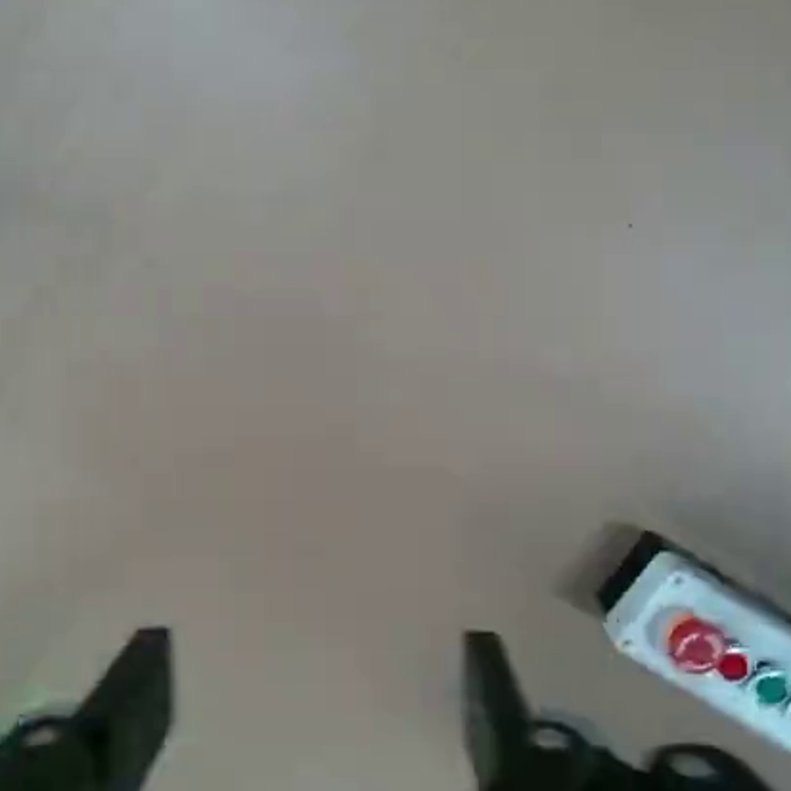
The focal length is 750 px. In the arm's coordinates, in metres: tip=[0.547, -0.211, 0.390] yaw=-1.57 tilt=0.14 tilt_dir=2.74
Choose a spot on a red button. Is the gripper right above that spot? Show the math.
Red button: at (694, 642)
Going straight down, the gripper lands at: (387, 350)
Gap right in the image ~ 0.207 m
Gap up in the image ~ -0.179 m
Image right, in the arm's axes = (cos(yaw), sin(yaw)) = (cos(-1.57), sin(-1.57)) = (0.001, -1.000)
Image up, in the arm's axes = (-sin(yaw), cos(yaw)) = (1.000, 0.001)
Move = gap right * image right + gap up * image up = 0.207 * (0.001, -1.000) + (-0.179) * (1.000, 0.001) = (-0.179, -0.207) m
Target = tip + move = (0.547, -0.211) + (-0.179, -0.207) = (0.368, -0.418) m
Length of the move = sqrt((-0.179)**2 + (-0.207)**2) = 0.274 m
Lined up (within 0.02 m)? 0.274 >= 0.02, so no
